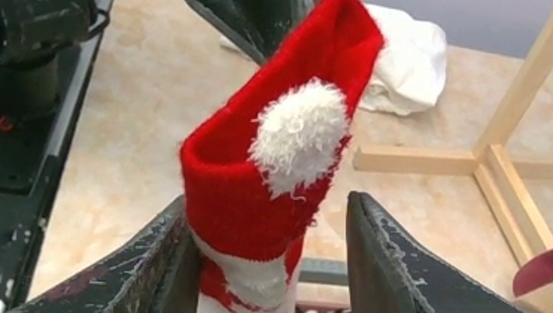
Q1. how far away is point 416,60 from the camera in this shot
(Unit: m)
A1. 0.684 meters

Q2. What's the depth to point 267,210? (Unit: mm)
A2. 114 millimeters

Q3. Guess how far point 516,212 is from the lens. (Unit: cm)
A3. 59.4 centimeters

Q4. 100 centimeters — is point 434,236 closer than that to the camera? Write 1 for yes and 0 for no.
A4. 1

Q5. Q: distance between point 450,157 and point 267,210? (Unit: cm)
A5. 55.5 centimeters

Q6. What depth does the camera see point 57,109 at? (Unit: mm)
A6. 579 millimeters

